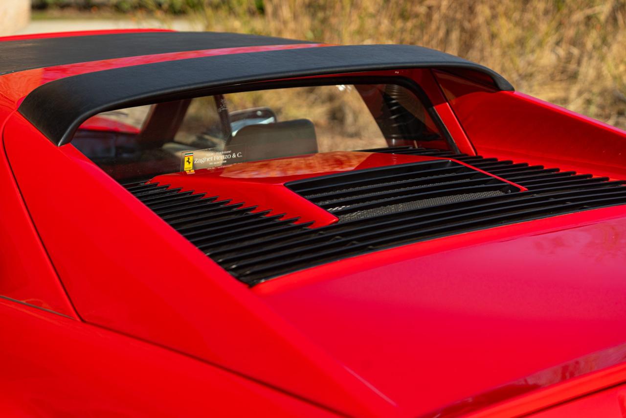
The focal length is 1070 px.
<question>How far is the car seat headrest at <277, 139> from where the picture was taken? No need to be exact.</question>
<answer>290 centimetres</answer>
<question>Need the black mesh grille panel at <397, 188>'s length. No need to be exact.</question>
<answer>53 centimetres</answer>
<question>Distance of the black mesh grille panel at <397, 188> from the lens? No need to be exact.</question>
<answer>248 centimetres</answer>
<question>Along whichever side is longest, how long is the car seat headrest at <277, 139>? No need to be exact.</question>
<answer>24 centimetres</answer>
